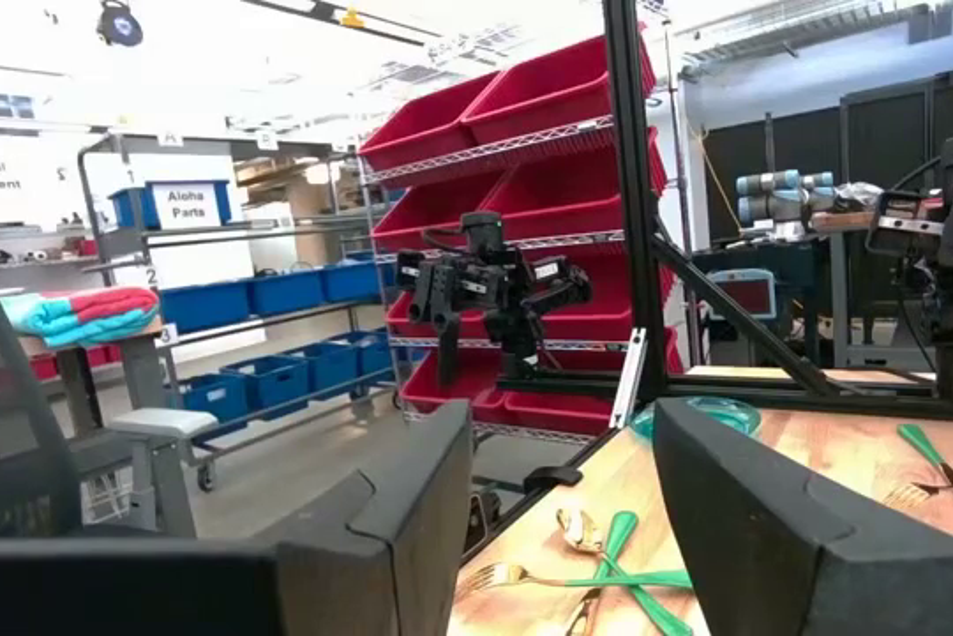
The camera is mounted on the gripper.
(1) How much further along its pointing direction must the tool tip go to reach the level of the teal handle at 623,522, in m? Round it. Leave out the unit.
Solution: 0.31
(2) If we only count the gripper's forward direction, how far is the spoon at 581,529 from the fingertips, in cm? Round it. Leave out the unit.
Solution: 30
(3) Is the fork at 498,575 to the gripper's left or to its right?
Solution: left
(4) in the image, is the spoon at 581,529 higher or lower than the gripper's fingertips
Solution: Lower.
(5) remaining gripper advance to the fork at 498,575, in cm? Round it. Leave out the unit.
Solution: 25
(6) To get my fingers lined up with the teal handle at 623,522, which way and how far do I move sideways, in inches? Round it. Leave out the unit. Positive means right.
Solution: 3
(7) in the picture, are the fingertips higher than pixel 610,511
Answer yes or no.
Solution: Yes.
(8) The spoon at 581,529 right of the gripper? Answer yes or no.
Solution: Yes.
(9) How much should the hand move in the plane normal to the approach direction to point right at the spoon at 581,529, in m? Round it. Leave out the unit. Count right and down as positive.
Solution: [0.05, 0.28]
